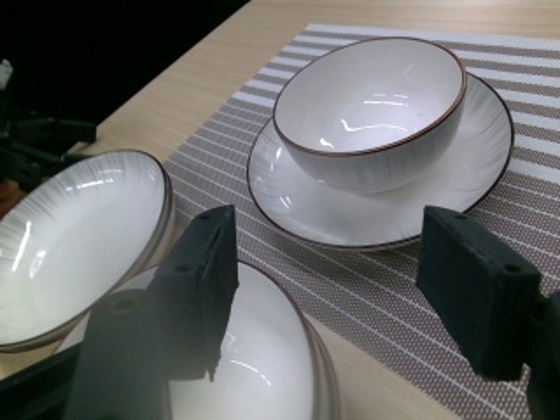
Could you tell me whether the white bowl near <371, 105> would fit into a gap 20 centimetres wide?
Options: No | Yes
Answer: Yes
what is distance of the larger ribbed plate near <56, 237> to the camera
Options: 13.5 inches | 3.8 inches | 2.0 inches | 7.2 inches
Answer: 13.5 inches
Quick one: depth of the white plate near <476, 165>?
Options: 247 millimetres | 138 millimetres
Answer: 247 millimetres
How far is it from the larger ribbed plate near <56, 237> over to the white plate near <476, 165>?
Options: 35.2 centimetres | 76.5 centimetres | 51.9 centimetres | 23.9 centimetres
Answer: 35.2 centimetres
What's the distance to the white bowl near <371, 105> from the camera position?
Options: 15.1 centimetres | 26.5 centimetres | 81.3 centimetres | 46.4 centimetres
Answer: 26.5 centimetres
